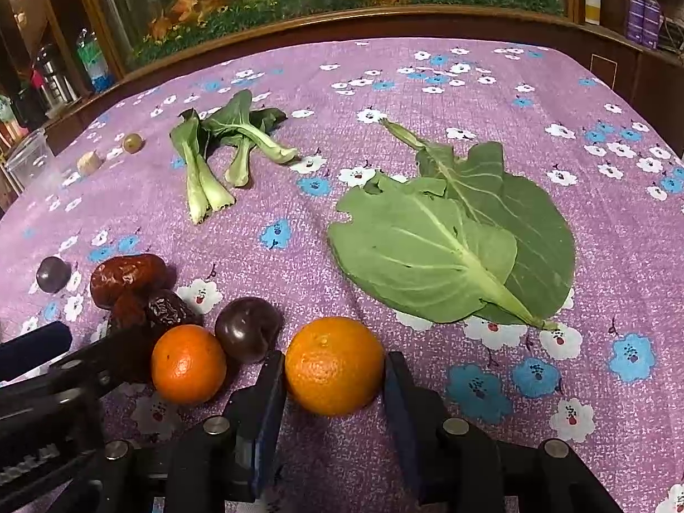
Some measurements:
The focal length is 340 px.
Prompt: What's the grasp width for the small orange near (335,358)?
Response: 1.3 inches

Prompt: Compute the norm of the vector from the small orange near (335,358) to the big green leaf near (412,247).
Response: 2.7 inches

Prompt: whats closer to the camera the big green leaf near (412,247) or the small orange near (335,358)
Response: the small orange

